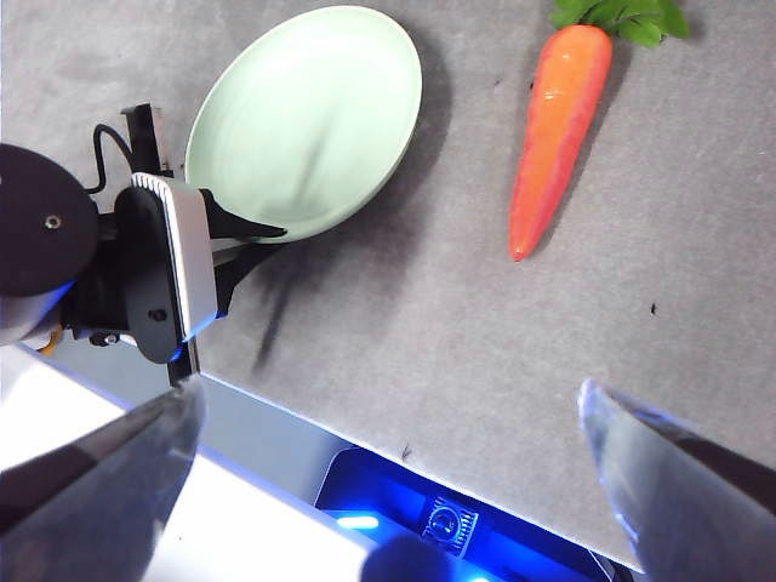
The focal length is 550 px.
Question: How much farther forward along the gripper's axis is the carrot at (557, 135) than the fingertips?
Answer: 0.209 m more.

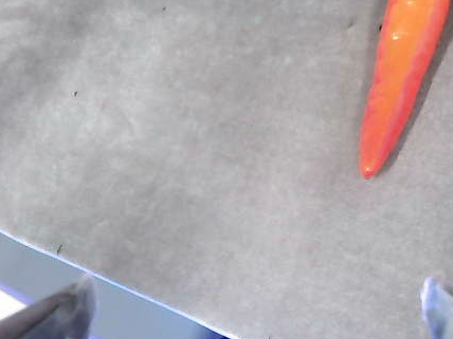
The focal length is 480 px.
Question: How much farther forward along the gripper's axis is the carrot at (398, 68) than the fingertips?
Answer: 0.213 m more.

